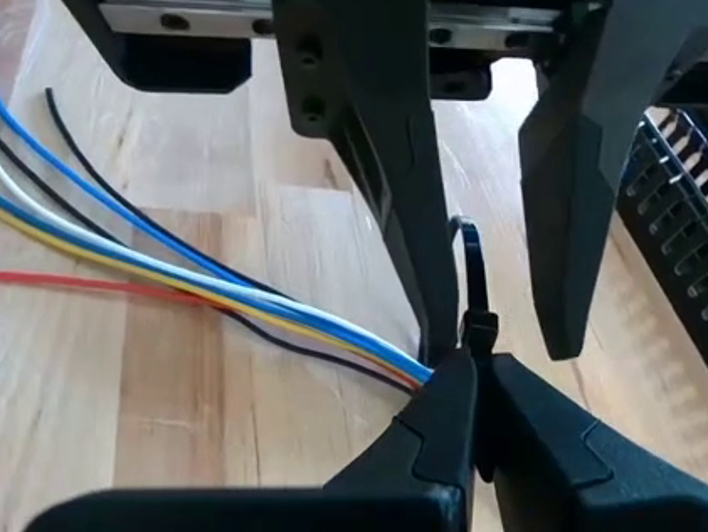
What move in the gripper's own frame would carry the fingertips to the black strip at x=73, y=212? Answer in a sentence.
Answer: The move is 135 mm left, 12 mm up and 88 mm forward.
